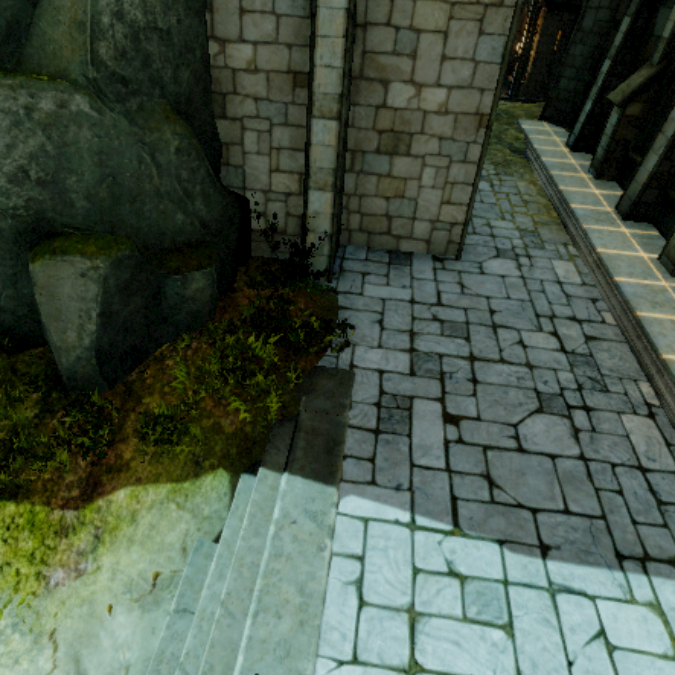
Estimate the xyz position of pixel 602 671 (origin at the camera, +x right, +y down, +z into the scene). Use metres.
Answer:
(2.42, 3.02, 4.72)

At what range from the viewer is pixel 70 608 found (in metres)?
5.39

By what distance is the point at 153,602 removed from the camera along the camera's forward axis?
215 inches

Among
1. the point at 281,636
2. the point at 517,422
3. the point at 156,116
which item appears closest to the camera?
the point at 281,636

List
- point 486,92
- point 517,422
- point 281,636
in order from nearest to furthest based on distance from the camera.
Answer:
1. point 281,636
2. point 517,422
3. point 486,92

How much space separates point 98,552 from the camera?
19.0 ft

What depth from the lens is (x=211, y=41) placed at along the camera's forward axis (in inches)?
301

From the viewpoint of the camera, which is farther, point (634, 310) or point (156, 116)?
point (634, 310)

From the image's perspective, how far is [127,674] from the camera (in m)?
4.98

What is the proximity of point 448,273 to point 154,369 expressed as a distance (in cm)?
586

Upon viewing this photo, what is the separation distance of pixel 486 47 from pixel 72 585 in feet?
31.2

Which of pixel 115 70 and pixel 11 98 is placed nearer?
pixel 11 98

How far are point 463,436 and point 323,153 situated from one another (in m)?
5.01

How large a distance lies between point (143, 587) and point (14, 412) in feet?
10.2

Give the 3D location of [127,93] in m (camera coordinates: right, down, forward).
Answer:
(-2.67, -3.11, 5.94)

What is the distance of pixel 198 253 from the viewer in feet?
23.6

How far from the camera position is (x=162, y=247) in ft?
23.0

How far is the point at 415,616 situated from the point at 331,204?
6224 mm

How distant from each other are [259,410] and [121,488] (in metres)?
1.93

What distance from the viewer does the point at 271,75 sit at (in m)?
7.83

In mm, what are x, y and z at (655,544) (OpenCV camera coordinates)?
(3545, 2284, 5680)

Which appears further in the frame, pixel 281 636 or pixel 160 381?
pixel 160 381

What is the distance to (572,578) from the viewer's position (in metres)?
5.33
